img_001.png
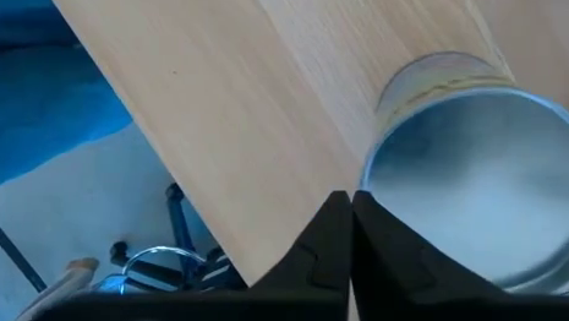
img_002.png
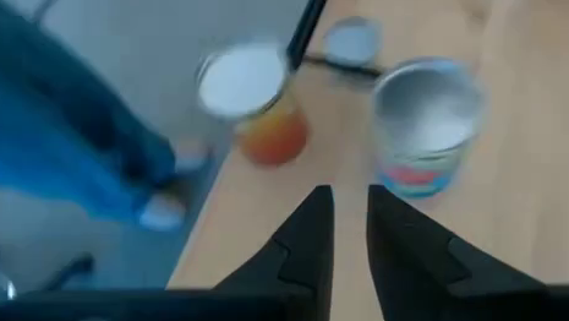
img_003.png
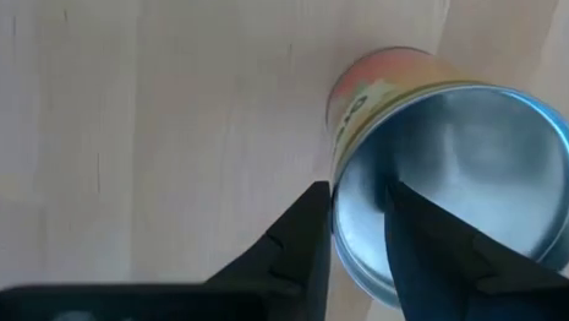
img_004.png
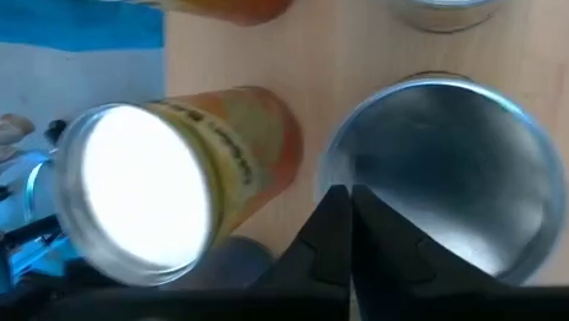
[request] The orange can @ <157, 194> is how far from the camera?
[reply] 143 mm
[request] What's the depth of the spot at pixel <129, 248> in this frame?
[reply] 154 mm
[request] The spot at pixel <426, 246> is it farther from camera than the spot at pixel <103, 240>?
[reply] no
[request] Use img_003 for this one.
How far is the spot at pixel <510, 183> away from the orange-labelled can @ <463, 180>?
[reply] 15 mm
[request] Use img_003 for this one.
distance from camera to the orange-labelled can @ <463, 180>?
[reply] 119 mm
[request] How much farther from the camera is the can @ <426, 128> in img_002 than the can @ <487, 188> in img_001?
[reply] 115 mm
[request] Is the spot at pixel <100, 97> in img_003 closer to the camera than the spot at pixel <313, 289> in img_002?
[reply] no
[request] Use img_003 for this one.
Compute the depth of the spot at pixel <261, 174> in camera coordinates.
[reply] 207 mm
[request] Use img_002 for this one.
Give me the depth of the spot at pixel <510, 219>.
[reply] 432 mm
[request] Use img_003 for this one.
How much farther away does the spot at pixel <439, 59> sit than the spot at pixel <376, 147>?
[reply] 58 mm
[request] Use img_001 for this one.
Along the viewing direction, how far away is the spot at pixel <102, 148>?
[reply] 1541 mm
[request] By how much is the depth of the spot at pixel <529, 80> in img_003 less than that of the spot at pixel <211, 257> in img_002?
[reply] 159 mm
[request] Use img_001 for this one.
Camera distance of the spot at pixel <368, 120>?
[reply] 206 mm
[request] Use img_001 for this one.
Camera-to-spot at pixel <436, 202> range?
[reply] 130 mm
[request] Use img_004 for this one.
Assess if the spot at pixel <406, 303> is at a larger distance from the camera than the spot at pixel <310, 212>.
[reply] no
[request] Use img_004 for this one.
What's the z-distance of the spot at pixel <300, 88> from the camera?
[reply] 217 mm
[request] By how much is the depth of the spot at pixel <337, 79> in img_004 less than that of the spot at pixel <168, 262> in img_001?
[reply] 1377 mm
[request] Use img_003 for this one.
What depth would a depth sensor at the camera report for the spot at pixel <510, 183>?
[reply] 118 mm
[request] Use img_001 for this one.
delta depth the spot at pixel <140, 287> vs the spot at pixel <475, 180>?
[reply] 1398 mm
